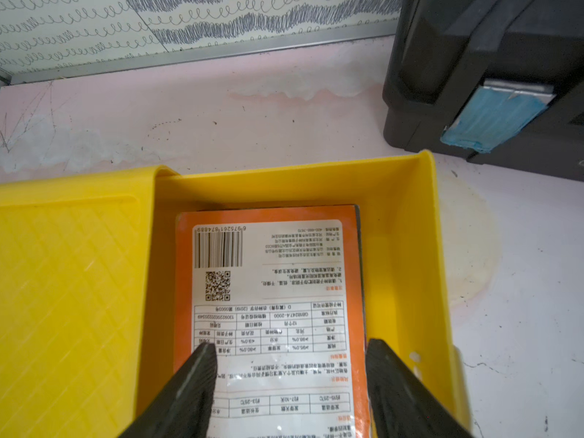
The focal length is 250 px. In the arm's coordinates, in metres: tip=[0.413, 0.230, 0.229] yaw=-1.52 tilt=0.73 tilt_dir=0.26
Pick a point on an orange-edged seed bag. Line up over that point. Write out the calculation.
Orange-edged seed bag: pixel (272, 303)
Going straight down, the gripper lands at: (306, 329)
Error right in the image ≈ -0.019 m
Error up in the image ≈ 0.013 m
Image right, in the arm's axes = (cos(yaw), sin(yaw)) = (cos(-1.52), sin(-1.52)) = (0.051, -0.999)
Image up, in the arm's axes = (-sin(yaw), cos(yaw)) = (0.999, 0.051)
Move = error right * image right + error up * image up = -0.019 * (0.051, -0.999) + 0.013 * (0.999, 0.051) = (0.012, 0.020) m
Goal = tip + move = (0.413, 0.230) + (0.012, 0.020) = (0.425, 0.250) m
Length of the move = sqrt(0.012^2 + 0.020^2) = 0.023 m
Lined up to begin with (within 0.02 m)? 0.023 >= 0.02, so no
